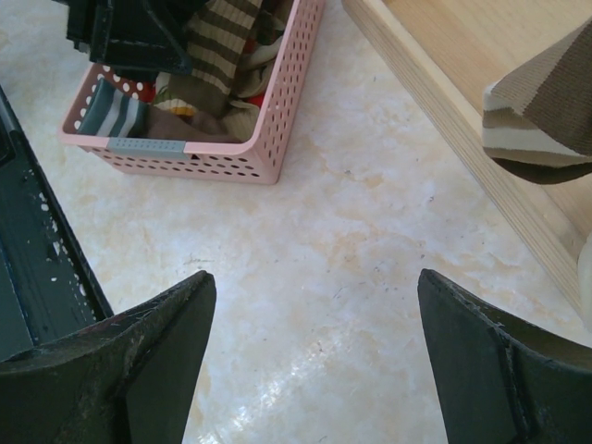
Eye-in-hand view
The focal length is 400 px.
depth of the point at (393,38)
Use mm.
384 mm from the camera.
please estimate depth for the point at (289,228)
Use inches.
15.3 in.
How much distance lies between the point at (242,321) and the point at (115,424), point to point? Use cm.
Around 28.7 cm, point to point.
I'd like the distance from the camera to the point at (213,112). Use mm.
The point at (213,112) sits about 424 mm away.
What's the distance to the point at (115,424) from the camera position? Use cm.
It's roughly 8.1 cm from the lens.
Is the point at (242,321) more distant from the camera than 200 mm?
yes
